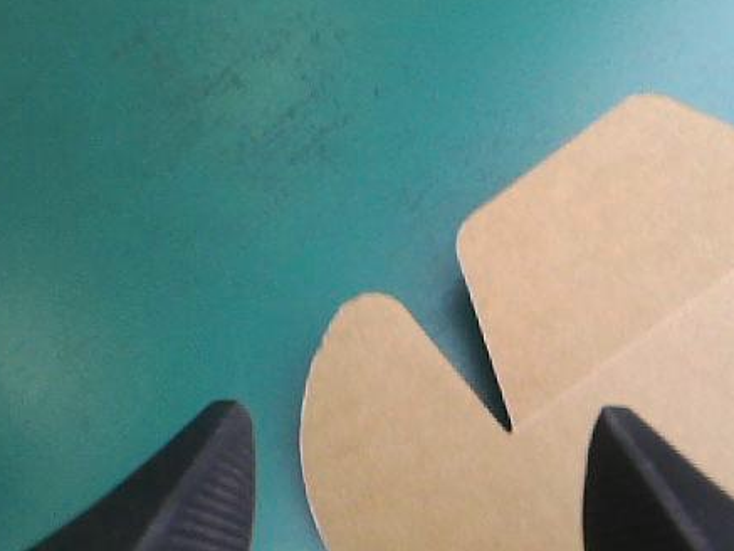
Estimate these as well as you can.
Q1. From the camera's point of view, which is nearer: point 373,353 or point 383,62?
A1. Point 373,353 is the nearer one.

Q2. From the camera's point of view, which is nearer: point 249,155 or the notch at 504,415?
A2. The notch at 504,415 is the nearer one.

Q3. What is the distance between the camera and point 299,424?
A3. Roughly 40.4 cm.

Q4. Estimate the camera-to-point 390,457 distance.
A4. 38.2 cm from the camera.

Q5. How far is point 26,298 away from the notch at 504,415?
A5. It's about 25.2 cm.

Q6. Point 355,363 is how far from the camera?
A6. Roughly 40.5 cm.

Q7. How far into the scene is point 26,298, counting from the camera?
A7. 44.1 cm, roughly.

